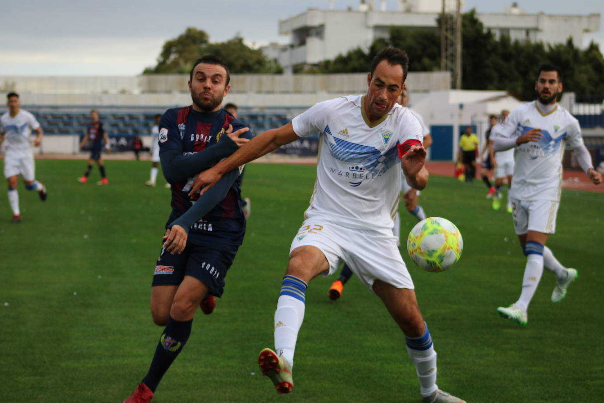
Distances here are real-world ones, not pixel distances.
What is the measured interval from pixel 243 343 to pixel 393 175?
2689 mm

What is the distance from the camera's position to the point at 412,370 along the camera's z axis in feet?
21.1

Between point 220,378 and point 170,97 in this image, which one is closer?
point 220,378

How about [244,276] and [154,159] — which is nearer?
[244,276]

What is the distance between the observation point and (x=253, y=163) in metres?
45.7

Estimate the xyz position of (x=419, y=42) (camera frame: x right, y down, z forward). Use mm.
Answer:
(10803, -14618, 71802)

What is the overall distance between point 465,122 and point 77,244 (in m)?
39.7

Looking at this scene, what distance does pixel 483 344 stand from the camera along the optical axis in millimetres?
7211

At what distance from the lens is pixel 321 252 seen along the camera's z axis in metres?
4.86

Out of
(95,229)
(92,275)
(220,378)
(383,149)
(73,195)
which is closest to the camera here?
(383,149)

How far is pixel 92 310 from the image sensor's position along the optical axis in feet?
27.7

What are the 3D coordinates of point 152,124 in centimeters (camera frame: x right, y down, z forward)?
(-1101, -568, 5737)

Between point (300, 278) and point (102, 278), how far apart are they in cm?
628

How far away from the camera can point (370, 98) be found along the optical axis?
16.6ft

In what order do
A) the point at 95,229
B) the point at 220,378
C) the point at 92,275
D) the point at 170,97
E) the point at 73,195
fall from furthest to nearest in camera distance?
the point at 170,97 > the point at 73,195 > the point at 95,229 > the point at 92,275 > the point at 220,378

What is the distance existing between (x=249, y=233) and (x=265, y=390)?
30.6ft

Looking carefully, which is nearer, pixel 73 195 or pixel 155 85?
pixel 73 195

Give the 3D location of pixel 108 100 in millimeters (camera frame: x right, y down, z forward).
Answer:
(-14866, -7805, 59968)

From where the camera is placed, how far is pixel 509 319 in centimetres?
786

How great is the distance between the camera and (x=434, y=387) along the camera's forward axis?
5.49 metres

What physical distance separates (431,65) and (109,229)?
57.0 metres

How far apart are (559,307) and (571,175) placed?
89.7 feet

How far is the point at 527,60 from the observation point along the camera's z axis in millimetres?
68848
